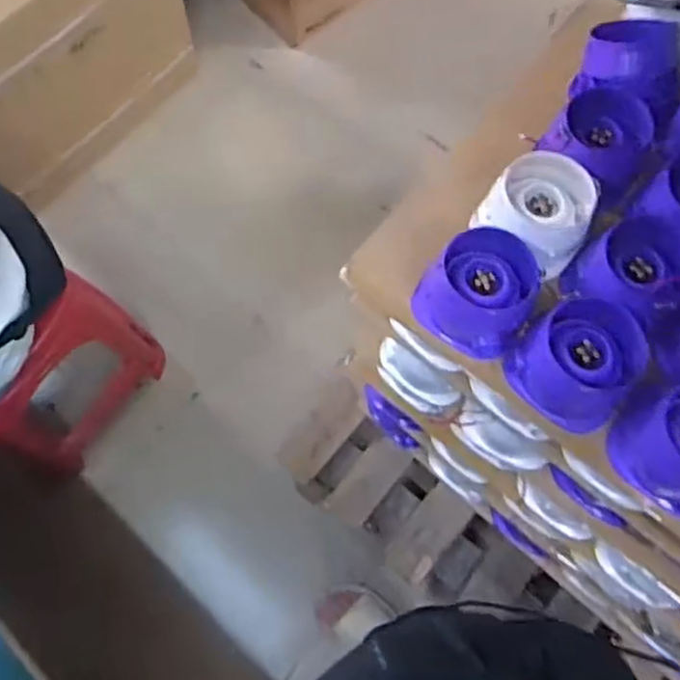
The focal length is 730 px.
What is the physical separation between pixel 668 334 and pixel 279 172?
1.037m

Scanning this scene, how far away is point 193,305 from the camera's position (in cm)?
158.1

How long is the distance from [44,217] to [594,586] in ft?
4.150

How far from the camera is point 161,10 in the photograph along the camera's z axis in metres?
1.389

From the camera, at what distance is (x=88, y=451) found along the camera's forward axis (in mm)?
1539

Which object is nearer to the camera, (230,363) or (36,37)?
(36,37)

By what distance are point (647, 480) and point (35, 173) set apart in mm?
1201

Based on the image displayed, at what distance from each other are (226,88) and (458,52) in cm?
56.4

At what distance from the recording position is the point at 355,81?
1.724 meters

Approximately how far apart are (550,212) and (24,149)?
1.003 meters

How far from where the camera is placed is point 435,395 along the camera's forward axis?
1.070 metres

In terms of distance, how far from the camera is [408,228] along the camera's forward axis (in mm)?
1022

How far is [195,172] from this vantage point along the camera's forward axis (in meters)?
1.676

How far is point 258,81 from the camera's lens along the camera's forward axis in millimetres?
1722

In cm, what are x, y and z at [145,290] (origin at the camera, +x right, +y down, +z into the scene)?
(-42.7, -11.1, 156.8)

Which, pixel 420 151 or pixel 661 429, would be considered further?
pixel 420 151

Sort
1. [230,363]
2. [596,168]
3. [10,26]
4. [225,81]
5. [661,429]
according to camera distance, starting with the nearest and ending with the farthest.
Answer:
[661,429]
[596,168]
[10,26]
[230,363]
[225,81]

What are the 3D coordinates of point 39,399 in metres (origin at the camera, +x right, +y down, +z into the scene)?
(-0.643, 0.123, 1.543)

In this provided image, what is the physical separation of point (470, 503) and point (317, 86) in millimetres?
1015

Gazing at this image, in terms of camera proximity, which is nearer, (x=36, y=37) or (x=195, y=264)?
(x=36, y=37)

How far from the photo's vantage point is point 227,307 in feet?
5.235

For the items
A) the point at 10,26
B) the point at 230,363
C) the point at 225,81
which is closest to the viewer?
the point at 10,26

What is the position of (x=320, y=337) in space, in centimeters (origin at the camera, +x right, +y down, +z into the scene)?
(-4.5, -1.2, 158.7)
